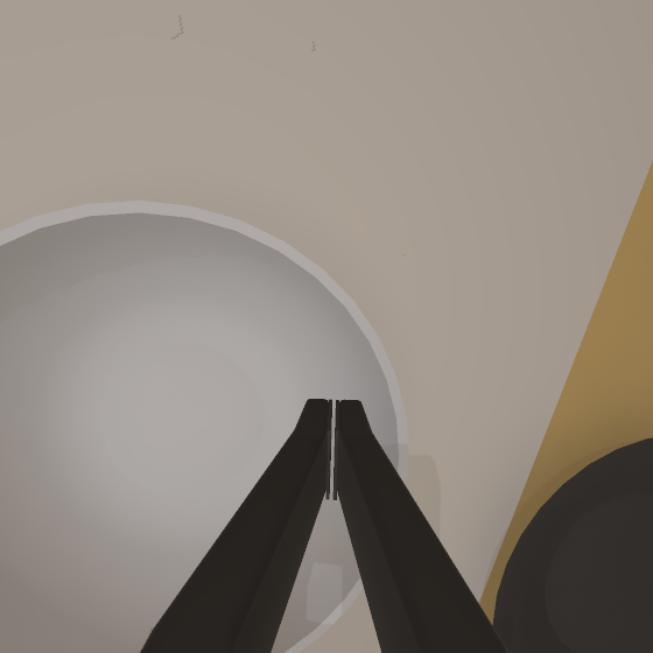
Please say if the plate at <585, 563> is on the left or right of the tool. right
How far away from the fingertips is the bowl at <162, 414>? approx. 0.068 metres
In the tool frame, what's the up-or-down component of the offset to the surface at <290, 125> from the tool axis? 0.091 metres up
